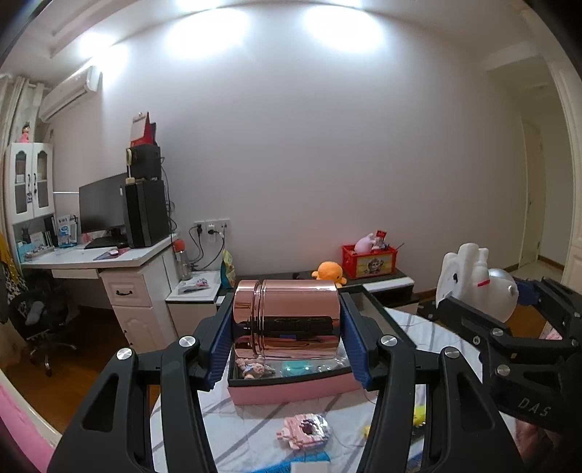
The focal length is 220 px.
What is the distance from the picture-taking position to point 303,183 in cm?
138.2

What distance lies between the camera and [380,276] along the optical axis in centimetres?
131.9

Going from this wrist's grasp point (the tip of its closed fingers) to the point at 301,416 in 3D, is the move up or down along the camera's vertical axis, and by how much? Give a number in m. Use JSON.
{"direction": "down", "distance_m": 0.186}

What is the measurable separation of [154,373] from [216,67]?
169.1 cm

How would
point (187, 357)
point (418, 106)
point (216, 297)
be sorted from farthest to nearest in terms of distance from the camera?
1. point (418, 106)
2. point (216, 297)
3. point (187, 357)

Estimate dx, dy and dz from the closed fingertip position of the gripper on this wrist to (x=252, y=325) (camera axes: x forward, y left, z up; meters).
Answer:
(-0.031, 0.015, -0.006)

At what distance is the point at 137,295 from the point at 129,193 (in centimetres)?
54.1

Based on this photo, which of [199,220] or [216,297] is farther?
[199,220]

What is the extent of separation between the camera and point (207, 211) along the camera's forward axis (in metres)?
1.38

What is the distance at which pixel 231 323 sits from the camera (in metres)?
0.10

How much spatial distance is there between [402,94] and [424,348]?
5.702 ft

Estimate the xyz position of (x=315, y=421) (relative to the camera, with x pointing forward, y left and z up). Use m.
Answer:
(0.206, -0.037, -0.222)

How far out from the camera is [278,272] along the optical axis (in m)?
1.50

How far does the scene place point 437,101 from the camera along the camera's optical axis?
4.235 ft

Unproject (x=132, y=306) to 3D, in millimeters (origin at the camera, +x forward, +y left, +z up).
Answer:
(931, 797, -349)

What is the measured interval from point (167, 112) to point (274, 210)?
1.02 meters

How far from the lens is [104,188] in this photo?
1123 mm

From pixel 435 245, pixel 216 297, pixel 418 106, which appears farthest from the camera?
pixel 435 245

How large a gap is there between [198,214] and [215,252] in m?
0.28

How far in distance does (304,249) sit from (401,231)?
751 mm

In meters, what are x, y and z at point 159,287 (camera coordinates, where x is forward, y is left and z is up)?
(1.051, 0.678, -0.257)

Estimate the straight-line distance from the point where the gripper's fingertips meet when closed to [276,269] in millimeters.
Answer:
1381

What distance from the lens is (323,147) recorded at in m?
1.34

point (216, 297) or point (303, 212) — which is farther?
point (303, 212)

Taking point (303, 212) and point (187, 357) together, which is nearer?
point (187, 357)

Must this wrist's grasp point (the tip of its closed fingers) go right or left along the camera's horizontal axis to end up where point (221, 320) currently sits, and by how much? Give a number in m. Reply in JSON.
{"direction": "left", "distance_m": 0.028}

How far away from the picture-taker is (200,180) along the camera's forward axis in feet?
4.35
